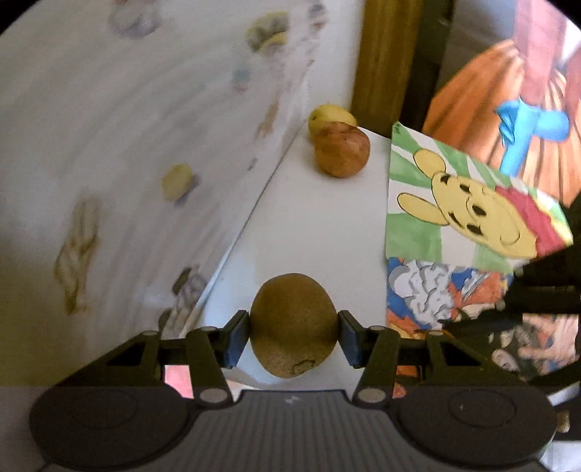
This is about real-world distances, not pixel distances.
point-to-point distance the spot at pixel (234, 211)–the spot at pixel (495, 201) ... 35.5 cm
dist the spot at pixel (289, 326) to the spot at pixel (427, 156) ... 31.9 cm
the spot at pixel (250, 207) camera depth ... 23.5 cm
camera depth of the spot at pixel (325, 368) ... 16.2 cm
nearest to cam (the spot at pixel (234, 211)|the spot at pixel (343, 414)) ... the spot at pixel (343, 414)
